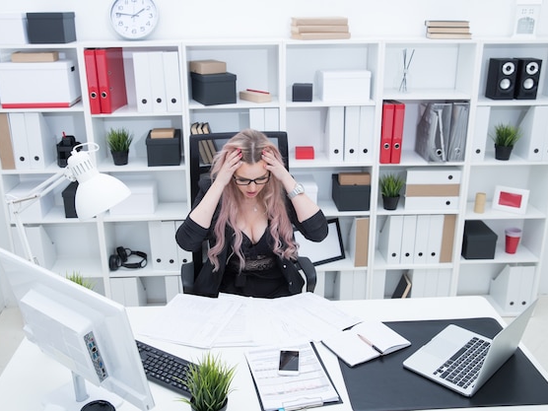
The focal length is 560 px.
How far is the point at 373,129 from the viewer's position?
11.3 ft

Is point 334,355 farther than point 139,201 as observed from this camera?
No

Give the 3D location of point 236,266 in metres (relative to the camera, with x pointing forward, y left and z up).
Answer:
(2.61, 0.18, -0.28)

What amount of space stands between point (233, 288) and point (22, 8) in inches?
84.9

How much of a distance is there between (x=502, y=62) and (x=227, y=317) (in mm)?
2394

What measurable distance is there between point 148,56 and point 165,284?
152 centimetres

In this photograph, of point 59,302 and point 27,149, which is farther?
point 27,149

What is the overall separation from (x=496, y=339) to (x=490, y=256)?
2213mm

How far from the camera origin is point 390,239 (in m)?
3.66

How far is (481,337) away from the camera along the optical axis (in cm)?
202

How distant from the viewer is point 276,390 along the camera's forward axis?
1.75 m

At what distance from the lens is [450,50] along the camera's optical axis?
3579 millimetres

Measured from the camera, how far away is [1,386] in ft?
5.79

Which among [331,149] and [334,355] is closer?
[334,355]

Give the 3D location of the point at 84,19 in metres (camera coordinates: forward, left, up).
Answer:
(3.37, 1.15, 1.12)

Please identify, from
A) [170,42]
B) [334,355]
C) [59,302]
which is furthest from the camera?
[170,42]

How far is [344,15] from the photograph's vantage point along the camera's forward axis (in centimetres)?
347

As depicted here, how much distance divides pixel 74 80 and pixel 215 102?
882 millimetres

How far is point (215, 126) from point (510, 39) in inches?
72.8

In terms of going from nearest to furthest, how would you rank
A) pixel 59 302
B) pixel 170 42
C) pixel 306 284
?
pixel 59 302
pixel 306 284
pixel 170 42

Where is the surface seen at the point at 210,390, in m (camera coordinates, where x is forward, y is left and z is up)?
(1.59, 0.18, -0.53)

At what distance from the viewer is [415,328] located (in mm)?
2088

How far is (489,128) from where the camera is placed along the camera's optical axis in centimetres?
374
